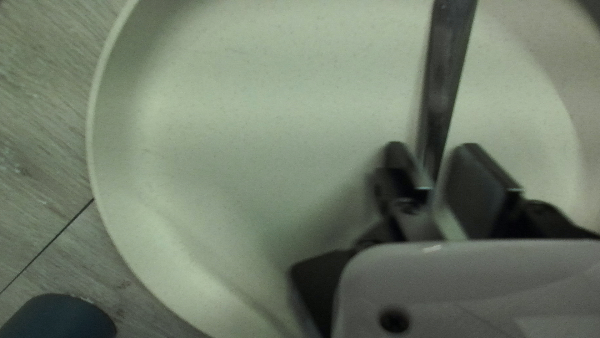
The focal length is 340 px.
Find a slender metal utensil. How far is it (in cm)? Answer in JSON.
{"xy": [444, 55], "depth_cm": 13.0}
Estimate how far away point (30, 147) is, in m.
0.162
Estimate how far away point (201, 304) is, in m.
0.193
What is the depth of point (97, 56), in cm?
13.7
